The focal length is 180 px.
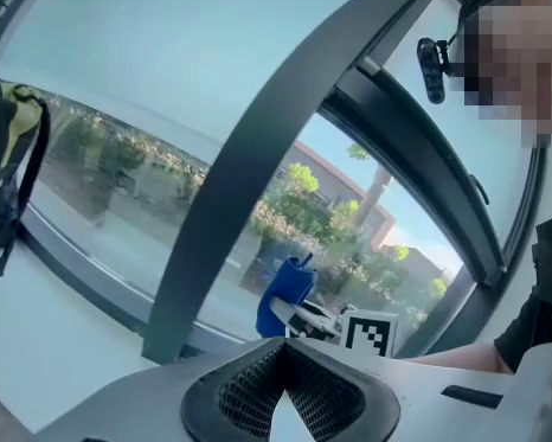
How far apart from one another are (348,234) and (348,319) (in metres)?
0.274

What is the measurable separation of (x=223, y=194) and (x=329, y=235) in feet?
0.948

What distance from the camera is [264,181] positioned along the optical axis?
0.232 meters

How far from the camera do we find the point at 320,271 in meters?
0.442

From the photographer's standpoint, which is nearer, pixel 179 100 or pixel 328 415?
pixel 328 415

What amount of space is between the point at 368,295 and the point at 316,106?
51.2 cm

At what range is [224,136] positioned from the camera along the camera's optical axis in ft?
1.068

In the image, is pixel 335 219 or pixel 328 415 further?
pixel 335 219

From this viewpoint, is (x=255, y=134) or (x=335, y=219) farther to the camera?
(x=335, y=219)

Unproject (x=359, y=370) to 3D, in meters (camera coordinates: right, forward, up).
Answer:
(0.036, 0.055, -0.062)

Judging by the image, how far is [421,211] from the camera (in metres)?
0.427

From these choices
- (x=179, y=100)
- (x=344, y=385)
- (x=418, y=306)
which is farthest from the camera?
(x=418, y=306)

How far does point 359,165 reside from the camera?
391 mm

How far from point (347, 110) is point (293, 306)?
1.216 feet

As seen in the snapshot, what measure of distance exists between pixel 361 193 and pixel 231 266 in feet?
1.167

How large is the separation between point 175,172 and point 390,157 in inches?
17.84

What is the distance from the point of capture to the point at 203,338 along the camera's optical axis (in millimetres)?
353

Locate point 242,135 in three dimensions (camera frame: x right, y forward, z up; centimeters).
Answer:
(-4.2, 22.0, 10.8)

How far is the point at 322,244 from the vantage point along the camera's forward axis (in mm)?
430

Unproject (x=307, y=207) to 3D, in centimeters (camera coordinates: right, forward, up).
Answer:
(7.1, 40.4, 3.0)

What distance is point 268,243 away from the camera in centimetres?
40.9

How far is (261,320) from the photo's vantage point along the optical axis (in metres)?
0.272

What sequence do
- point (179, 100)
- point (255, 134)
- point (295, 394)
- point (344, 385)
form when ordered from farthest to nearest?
point (179, 100) → point (255, 134) → point (295, 394) → point (344, 385)
